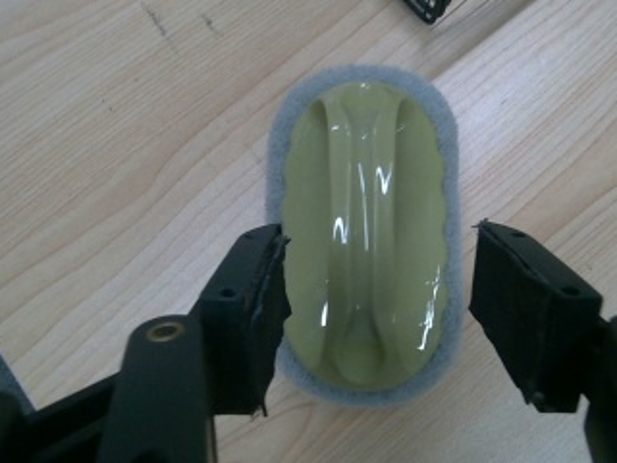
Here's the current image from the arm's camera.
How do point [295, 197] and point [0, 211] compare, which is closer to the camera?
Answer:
Point [295, 197]
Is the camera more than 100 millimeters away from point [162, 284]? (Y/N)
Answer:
Y
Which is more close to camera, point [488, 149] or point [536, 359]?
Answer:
Point [536, 359]
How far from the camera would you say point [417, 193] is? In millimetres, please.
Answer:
153 millimeters
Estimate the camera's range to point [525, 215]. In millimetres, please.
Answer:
175 millimeters
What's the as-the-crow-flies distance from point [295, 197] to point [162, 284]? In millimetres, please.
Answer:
78 millimeters
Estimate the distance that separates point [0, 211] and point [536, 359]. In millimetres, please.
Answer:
232 millimeters
